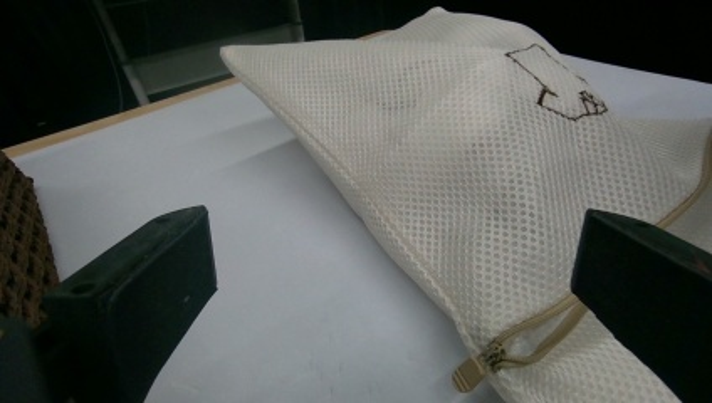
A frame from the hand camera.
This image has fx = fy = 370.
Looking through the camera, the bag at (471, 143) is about 198 mm away.
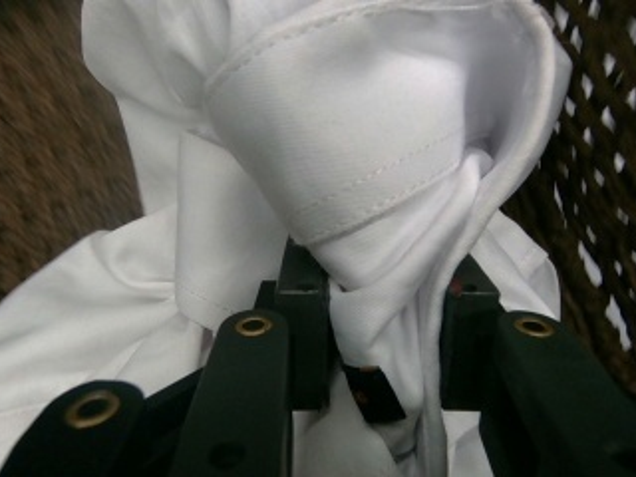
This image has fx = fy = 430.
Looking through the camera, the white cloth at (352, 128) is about 75 mm away.
